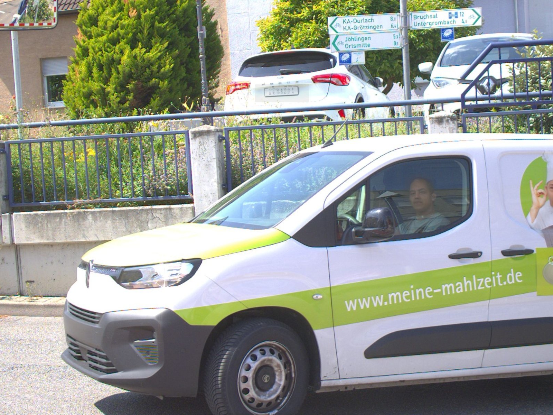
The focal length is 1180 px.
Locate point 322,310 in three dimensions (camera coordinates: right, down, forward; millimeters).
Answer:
(274, 607, 7017)

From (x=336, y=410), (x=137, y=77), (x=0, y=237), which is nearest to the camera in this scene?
(x=336, y=410)

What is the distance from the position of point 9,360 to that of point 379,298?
393 centimetres

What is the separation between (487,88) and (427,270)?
546cm

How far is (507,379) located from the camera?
7.47 metres

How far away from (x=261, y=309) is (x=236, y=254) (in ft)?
1.15

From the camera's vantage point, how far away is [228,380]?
22.7ft

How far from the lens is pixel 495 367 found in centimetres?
748

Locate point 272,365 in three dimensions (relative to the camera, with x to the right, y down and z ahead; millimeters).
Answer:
(-23, 907, 6850)

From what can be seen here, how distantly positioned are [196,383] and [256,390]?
347 millimetres

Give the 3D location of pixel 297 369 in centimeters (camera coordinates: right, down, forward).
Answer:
(12, 94, 692)

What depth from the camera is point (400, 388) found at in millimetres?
7307

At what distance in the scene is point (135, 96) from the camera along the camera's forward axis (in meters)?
28.8

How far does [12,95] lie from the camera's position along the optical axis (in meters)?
35.8

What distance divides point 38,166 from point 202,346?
7333mm

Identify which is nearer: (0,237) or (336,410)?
(336,410)

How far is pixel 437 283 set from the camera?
7.27 m

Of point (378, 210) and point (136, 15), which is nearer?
point (378, 210)

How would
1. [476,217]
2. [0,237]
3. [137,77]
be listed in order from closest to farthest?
[476,217], [0,237], [137,77]

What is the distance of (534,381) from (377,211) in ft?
5.01

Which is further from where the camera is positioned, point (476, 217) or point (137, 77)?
point (137, 77)

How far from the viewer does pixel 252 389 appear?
690 centimetres

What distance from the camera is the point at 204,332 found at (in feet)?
22.4
